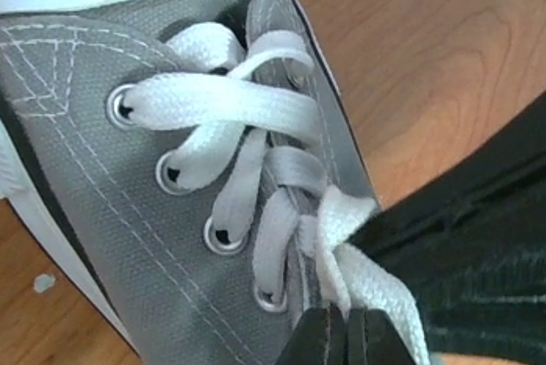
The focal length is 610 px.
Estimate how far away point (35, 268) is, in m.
0.144
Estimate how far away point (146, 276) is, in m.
0.120
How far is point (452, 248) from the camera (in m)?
0.101
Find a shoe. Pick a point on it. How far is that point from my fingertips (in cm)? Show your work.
Where the fingertips would meet: at (348, 347), depth ≈ 9.5 cm
Shoe: at (141, 88), depth ≈ 12.0 cm
Forward = object depth - fingertip depth = 12.0 - 9.5 = 2.5 cm
Right of the fingertips ≈ -4.0 cm
Down from the fingertips ≈ -4.2 cm
Straight-line distance = √(forward² + right² + down²) = √(2.5² + (-4.0)² + (-4.2)²) = 6.3 cm
